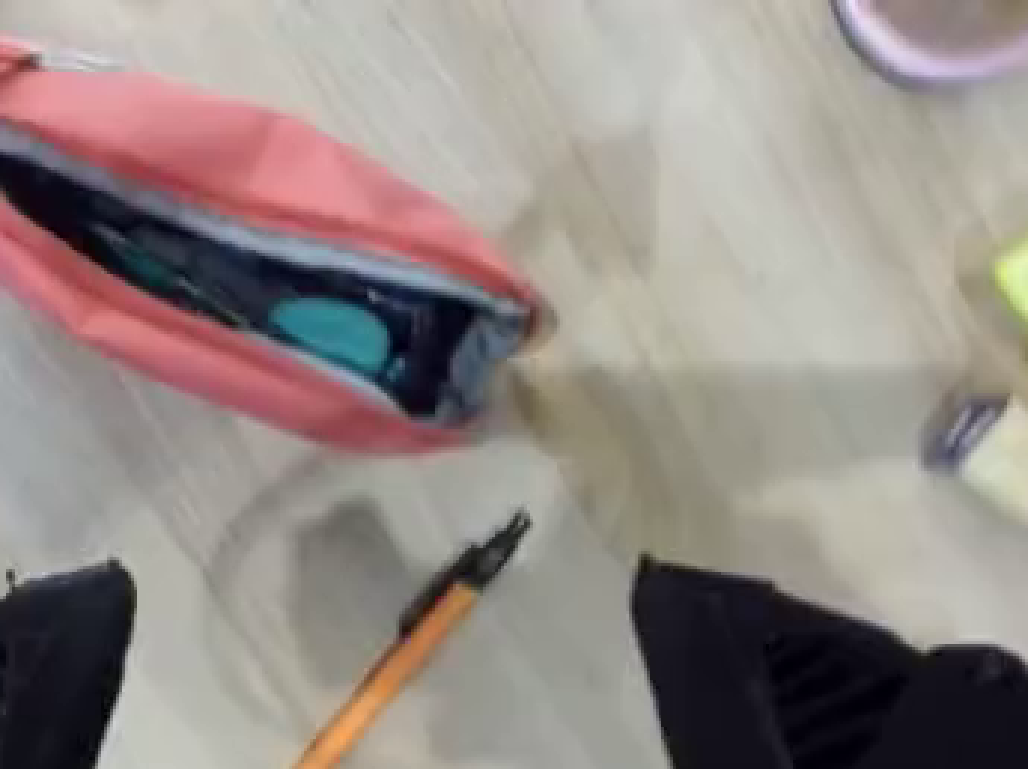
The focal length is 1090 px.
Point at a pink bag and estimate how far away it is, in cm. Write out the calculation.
Location: (207, 236)
Endpoints: (117, 356), (234, 102)
Size in the image = √((234 − 117)² + (356 − 102)²) = 280 px
Physical size ≈ 8.5 cm
Depth = focal length × physical size / size in the image = 1090 × 8.5 / 280 = 33.1 cm
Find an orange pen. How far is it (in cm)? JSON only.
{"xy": [454, 591], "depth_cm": 39.9}
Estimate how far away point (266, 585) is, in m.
0.41
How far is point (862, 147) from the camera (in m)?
0.37
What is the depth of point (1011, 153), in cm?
37.0
